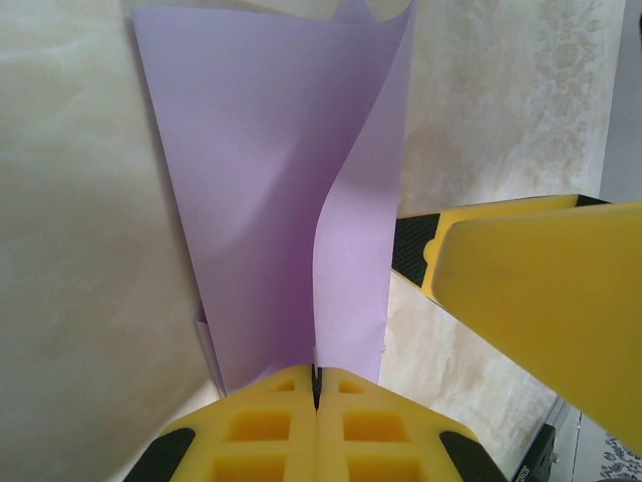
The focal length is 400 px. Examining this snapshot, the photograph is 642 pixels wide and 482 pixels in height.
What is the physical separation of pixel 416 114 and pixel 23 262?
0.129m

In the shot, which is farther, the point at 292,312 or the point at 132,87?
the point at 292,312

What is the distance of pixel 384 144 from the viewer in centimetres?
13.3

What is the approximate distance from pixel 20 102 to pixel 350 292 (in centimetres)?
8.2

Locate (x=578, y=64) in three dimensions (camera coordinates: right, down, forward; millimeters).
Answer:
(205, -139, 303)

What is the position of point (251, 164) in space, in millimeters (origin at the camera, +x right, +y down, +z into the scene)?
(-15, -19, 96)

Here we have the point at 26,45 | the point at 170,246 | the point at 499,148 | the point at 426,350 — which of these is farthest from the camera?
the point at 499,148

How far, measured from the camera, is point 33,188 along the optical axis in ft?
0.216

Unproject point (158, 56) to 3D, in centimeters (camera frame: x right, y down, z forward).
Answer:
(-3.1, -3.7, 7.7)

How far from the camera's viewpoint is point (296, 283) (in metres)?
0.109

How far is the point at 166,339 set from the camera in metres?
0.087

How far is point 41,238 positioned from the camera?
6.8 centimetres

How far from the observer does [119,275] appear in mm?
78

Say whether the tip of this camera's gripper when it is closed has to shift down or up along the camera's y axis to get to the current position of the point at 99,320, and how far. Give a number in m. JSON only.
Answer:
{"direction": "up", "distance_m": 0.019}

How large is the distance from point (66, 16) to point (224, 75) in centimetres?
3.1

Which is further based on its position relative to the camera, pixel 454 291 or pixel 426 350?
pixel 426 350

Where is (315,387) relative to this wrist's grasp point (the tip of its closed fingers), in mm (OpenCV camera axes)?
(-1, -5, -14)

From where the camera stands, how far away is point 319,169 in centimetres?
11.1

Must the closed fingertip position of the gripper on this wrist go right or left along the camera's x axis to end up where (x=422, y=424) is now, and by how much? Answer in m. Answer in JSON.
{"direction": "right", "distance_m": 0.017}

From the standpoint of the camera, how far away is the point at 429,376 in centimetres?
18.9

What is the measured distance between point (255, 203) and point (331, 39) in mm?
51

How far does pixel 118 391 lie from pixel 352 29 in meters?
0.112

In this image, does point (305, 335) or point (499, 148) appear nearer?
point (305, 335)

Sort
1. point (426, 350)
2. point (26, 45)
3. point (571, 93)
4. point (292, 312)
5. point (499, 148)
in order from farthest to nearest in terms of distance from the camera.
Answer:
1. point (571, 93)
2. point (499, 148)
3. point (426, 350)
4. point (292, 312)
5. point (26, 45)

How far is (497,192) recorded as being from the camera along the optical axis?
0.711ft

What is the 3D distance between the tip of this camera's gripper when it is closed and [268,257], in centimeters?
3.5

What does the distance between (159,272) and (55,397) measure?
2.9 cm
